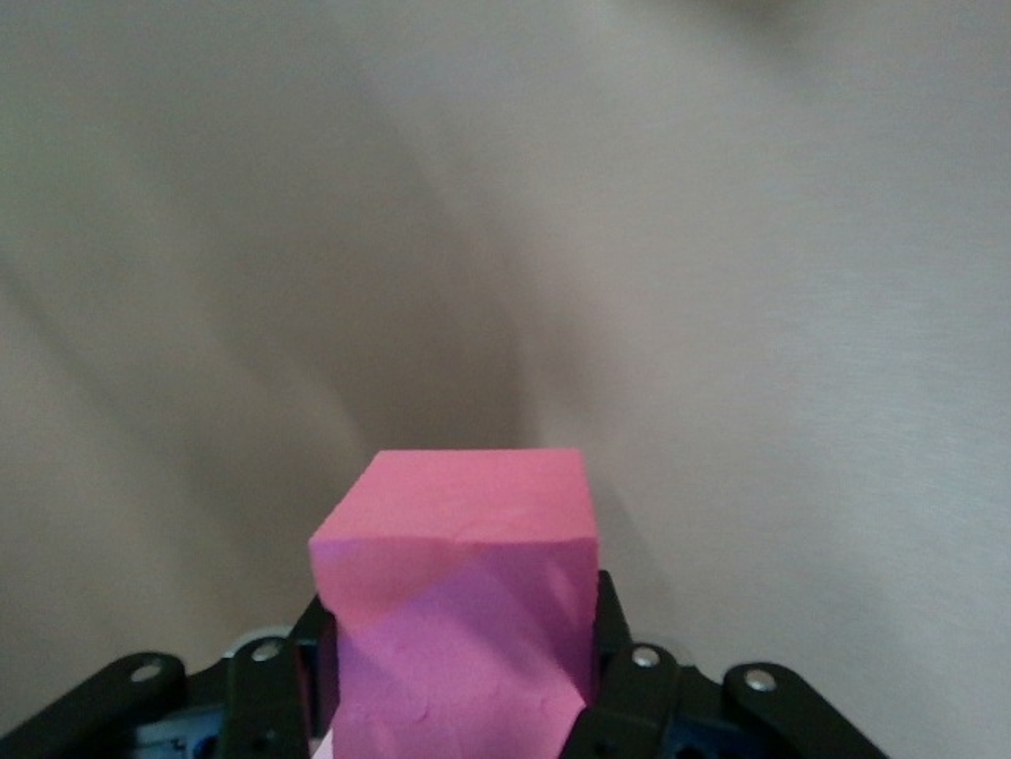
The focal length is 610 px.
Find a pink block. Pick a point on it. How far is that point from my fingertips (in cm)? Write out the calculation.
Where the fingertips would meet: pixel (472, 617), depth ≈ 16.4 cm
Pink block: pixel (454, 560), depth ≈ 12.4 cm
Forward = object depth − fingertip depth = 12.4 − 16.4 = -4.0 cm
Right of the fingertips ≈ -0.1 cm
Down from the fingertips ≈ -2.7 cm
Straight-line distance = √(forward² + right² + down²) = √((-4.0)² + (-0.1)² + (-2.7)²) = 4.8 cm
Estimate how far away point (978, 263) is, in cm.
18.1
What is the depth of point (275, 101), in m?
0.215
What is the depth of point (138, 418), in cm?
26.9
